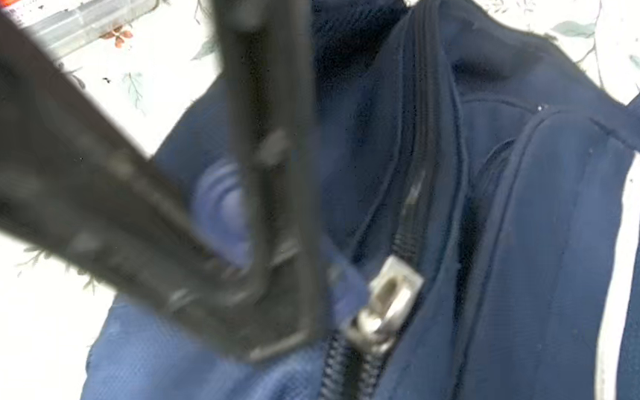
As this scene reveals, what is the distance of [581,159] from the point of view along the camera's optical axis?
18.6cm

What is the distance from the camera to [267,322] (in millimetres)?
74

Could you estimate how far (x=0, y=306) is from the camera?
18.9 centimetres

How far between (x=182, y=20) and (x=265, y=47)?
9.74 inches

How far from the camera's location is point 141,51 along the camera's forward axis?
26.3 centimetres

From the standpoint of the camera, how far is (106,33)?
264 millimetres

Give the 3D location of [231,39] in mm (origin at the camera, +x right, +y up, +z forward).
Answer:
(-9, 14, 51)

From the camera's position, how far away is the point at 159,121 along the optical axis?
0.246 meters

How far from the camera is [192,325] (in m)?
0.073

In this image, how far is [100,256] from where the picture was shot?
64 mm

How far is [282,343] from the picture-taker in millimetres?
77

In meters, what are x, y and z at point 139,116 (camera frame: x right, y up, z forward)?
(-0.085, 0.035, 0.245)

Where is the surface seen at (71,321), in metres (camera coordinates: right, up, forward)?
(-0.097, -0.045, 0.192)
